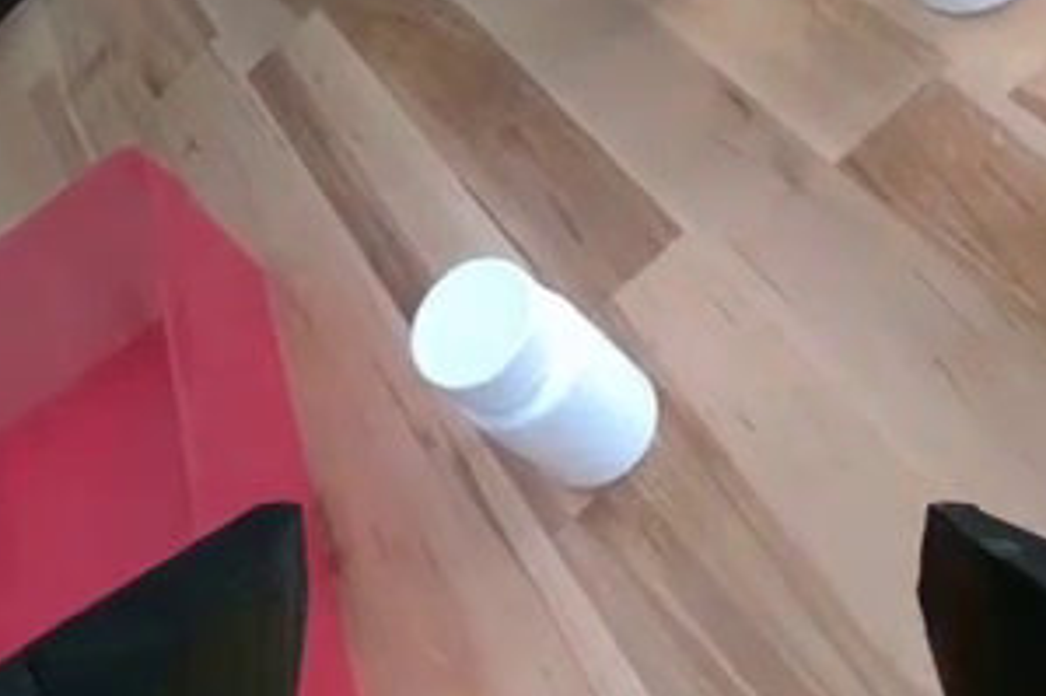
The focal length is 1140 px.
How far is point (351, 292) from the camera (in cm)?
40.8
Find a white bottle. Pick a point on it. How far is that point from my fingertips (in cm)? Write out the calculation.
Where the fingertips would meet: at (633, 546), depth ≈ 10.9 cm
White bottle: at (540, 379), depth ≈ 27.8 cm
Forward = object depth - fingertip depth = 27.8 - 10.9 = 16.9 cm
Right of the fingertips ≈ -0.6 cm
Down from the fingertips ≈ -1.2 cm
Total distance = sqrt(forward^2 + right^2 + down^2) = sqrt(16.9^2 + (-0.6)^2 + (-1.2)^2) = 17.0 cm
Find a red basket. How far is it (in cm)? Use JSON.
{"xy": [50, 431], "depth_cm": 46.2}
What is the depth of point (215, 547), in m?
0.094
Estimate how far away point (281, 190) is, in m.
0.454
